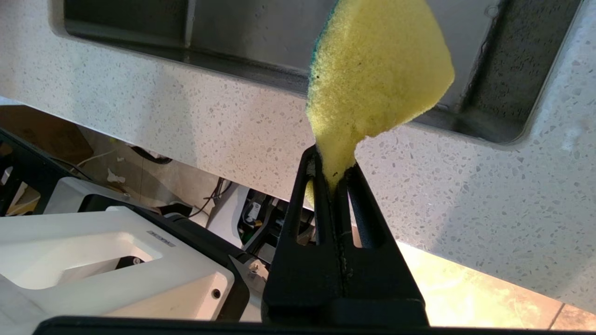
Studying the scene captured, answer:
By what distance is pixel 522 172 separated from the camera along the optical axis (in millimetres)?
215

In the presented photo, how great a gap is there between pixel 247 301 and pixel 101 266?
0.170 m

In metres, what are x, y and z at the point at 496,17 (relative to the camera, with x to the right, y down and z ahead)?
(0.248, -0.186, 0.369)

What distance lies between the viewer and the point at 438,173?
0.769 ft

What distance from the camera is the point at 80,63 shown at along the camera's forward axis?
34.4cm

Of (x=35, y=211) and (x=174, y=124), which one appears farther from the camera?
(x=35, y=211)

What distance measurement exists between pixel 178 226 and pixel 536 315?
1.224 m

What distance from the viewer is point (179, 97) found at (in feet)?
1.014

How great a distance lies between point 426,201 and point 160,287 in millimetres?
245

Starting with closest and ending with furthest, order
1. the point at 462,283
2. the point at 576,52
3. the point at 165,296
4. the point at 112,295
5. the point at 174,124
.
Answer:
the point at 576,52, the point at 112,295, the point at 165,296, the point at 174,124, the point at 462,283

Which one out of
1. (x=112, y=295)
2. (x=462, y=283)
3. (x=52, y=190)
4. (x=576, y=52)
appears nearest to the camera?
(x=576, y=52)

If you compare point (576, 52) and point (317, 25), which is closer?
point (576, 52)

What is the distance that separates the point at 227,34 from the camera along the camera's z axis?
51.4cm

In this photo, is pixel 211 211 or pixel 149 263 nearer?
pixel 149 263

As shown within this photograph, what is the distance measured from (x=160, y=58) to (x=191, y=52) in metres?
0.211

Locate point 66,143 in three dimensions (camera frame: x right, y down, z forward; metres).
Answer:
(-1.166, -0.116, 1.506)

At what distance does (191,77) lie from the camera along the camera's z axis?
0.299 metres

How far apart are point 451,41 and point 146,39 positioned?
450 mm

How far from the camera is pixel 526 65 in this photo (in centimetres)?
25.2

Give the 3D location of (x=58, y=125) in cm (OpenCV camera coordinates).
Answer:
(-118.1, -20.1, 147.5)

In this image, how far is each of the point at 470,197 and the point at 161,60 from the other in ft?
1.034

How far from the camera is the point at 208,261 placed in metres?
0.373

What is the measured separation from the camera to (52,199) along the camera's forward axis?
410 millimetres
